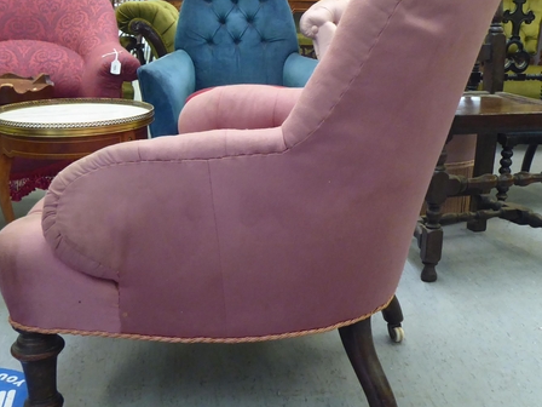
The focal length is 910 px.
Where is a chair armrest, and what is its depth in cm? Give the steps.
Position in the image: (145, 202)
Edge pixels: (48, 244), (283, 139)
Size in pixels = √((283 − 48)² + (244 − 139)²) = 257 px
Physical size ≈ 38.0 cm
Distance = focal length × physical size / size in pixels = 910 × 38.0 / 257 = 134.6 cm
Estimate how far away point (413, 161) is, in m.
1.358
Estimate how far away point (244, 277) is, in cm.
137.1
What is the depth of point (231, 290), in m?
1.377
